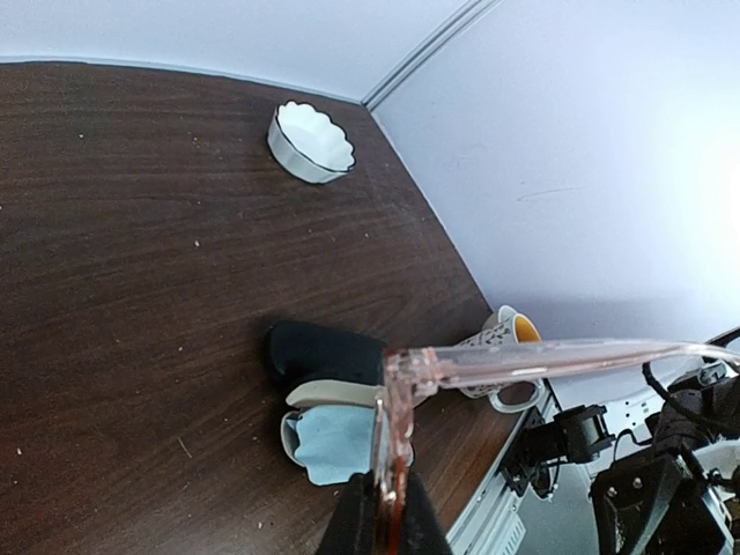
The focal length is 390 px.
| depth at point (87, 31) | 31.1 cm |
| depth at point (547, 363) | 9.2 cm |
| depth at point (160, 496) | 22.8 cm |
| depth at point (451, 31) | 69.7 cm |
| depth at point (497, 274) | 78.6 cm |
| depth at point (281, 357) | 33.6 cm |
